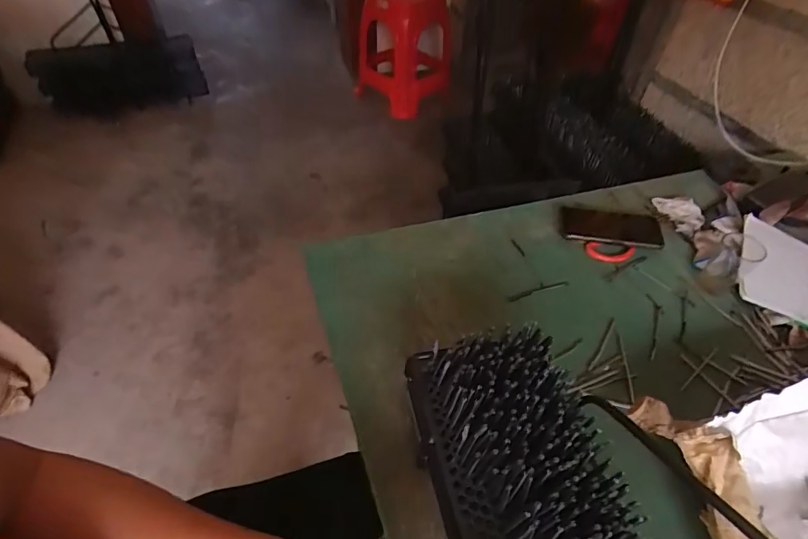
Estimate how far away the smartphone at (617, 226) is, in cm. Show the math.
Edge pixels: (558, 221), (662, 232)
Physical size across the line of sight ≈ 16.9 cm
Size in the image = √((662 − 558)² + (232 − 221)²) = 105 px
Focal length ≈ 440 px
Distance = focal length × physical size / size in the image = 440 × 16.9 / 105 = 70.8 cm
